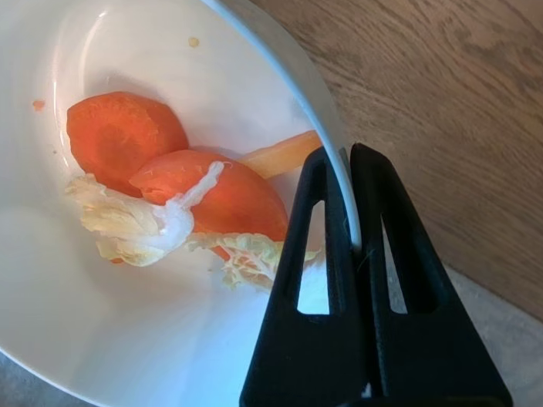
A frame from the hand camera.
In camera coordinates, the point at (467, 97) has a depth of 51.2cm.
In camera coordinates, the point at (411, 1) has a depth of 47.8cm.
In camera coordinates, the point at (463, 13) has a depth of 47.3cm.
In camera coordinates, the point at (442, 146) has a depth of 54.2cm.
